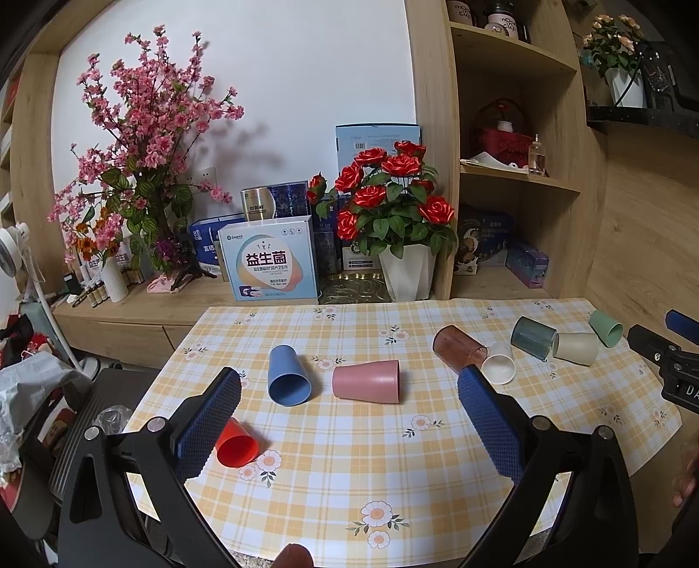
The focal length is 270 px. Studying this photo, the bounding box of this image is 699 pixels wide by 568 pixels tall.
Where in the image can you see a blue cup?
(288, 375)

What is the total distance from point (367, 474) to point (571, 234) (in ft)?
2.668

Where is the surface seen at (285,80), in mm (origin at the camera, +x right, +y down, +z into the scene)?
(-221, -744, 720)

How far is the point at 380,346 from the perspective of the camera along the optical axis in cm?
54.9

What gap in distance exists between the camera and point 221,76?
0.695 meters

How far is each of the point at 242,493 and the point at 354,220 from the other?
1.840 ft

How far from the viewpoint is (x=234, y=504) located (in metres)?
0.254

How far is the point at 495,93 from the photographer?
66.0 cm

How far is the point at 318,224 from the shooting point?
84.6 centimetres

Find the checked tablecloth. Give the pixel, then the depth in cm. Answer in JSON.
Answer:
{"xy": [349, 458], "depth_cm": 33.0}

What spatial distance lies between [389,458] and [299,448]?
133mm

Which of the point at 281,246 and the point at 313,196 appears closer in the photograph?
the point at 313,196

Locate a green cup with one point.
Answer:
(605, 327)

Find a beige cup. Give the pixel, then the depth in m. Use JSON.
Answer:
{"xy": [576, 347], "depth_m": 0.404}

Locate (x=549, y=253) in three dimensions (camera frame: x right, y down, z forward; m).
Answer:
(0.673, -0.123, 0.709)

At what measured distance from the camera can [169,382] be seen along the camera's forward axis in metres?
0.455

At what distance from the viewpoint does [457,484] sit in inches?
10.68

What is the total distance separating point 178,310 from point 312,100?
0.860m

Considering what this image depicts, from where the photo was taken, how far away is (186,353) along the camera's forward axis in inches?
21.32

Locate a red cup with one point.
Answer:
(236, 443)

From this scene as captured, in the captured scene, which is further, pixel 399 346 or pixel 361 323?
pixel 361 323

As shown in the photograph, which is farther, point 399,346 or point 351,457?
point 399,346

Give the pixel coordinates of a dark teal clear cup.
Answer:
(533, 337)
